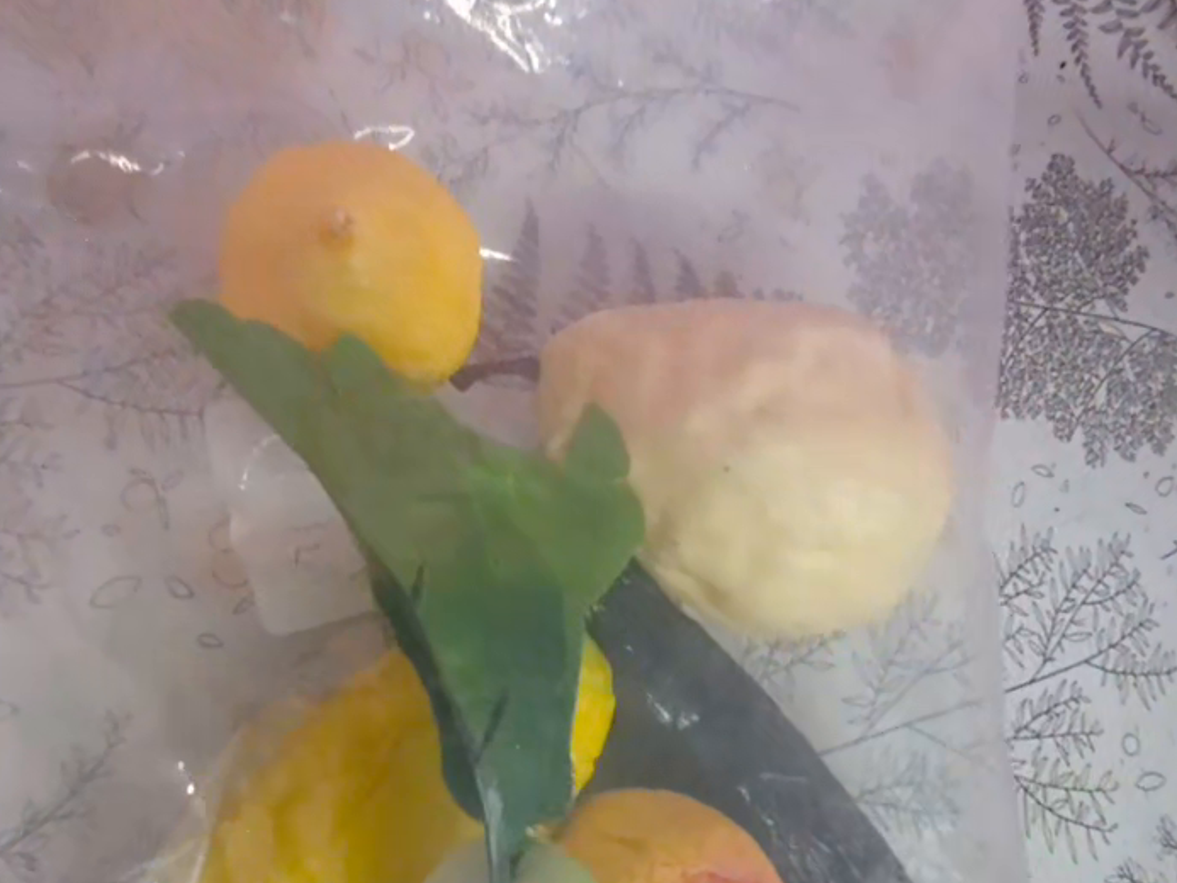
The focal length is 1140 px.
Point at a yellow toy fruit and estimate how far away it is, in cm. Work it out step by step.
Location: (354, 253)
Edge pixels: (230, 210), (480, 291)
Size in pixels = √((480 - 230)² + (291 - 210)²) = 263 px
True size ≈ 5.2 cm
Depth = focal length × true size / size in pixels = 1140 × 5.2 / 263 = 22.5 cm
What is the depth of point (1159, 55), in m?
0.387
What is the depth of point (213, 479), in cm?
24.7
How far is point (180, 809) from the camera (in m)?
0.232
